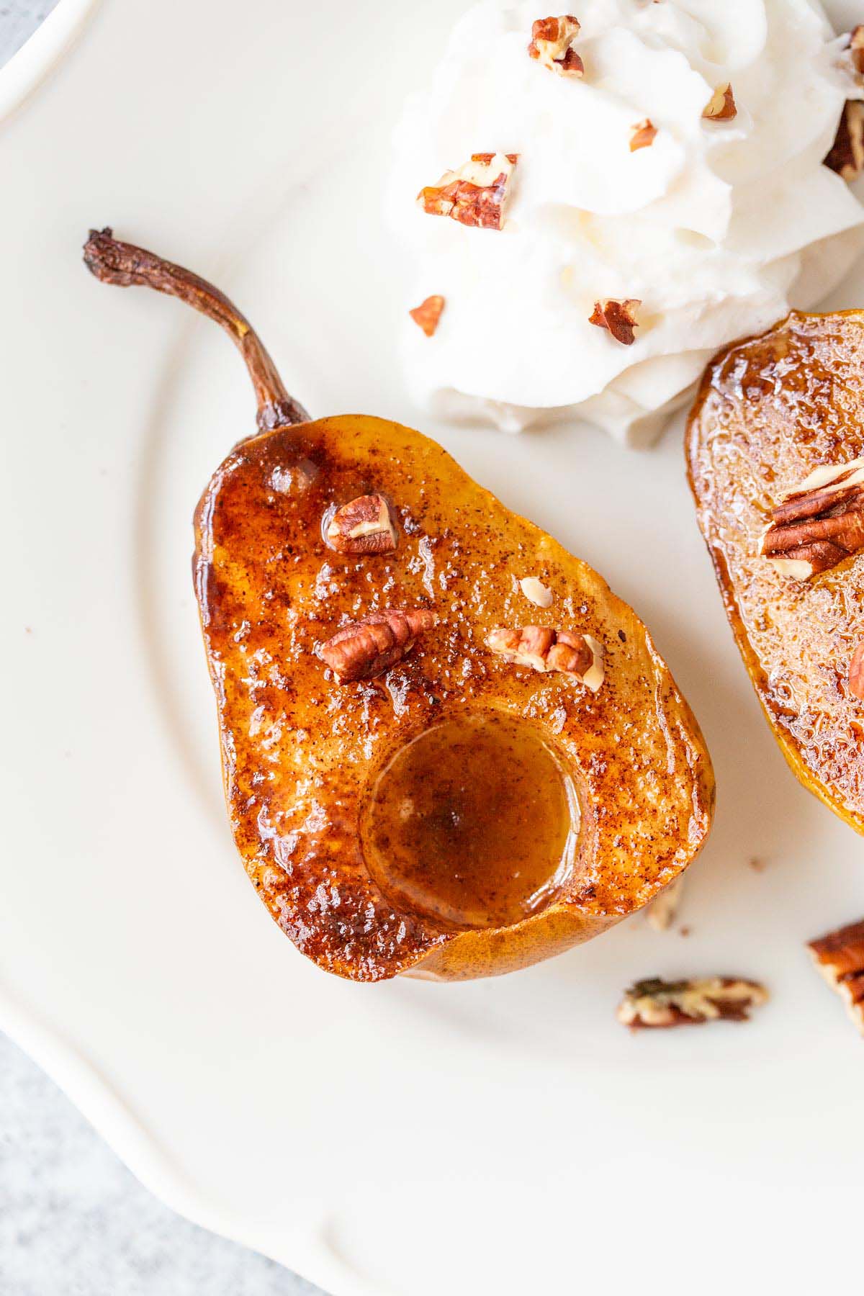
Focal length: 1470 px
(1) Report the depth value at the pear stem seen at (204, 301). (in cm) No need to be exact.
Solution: 21
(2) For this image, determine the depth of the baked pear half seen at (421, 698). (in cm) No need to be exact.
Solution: 19
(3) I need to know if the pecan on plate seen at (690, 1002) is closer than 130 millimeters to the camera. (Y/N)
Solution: N.
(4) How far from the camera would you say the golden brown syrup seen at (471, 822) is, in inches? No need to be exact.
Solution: 8
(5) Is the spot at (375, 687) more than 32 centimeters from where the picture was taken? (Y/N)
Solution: N.
